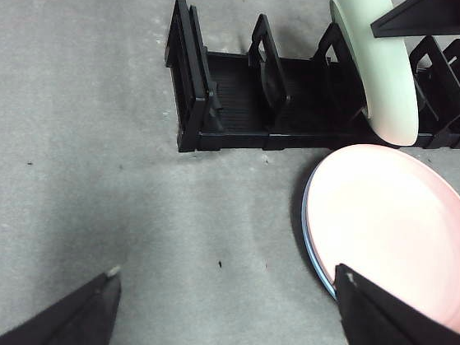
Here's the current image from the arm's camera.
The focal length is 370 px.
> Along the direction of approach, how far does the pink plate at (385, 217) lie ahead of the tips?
253 millimetres
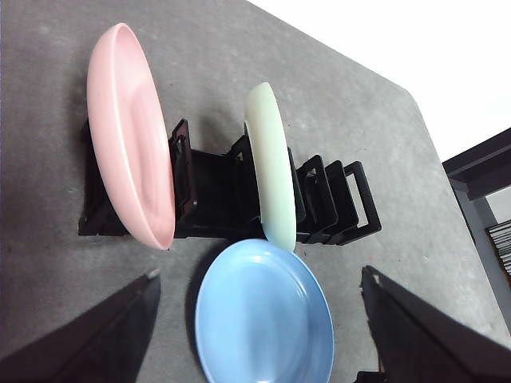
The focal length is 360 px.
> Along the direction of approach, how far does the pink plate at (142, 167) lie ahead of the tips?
278 millimetres
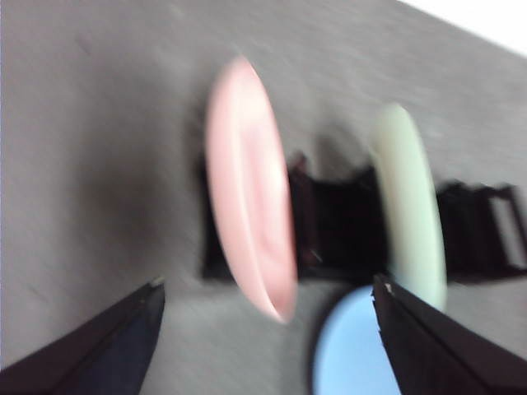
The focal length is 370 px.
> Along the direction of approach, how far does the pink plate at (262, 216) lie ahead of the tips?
245 millimetres
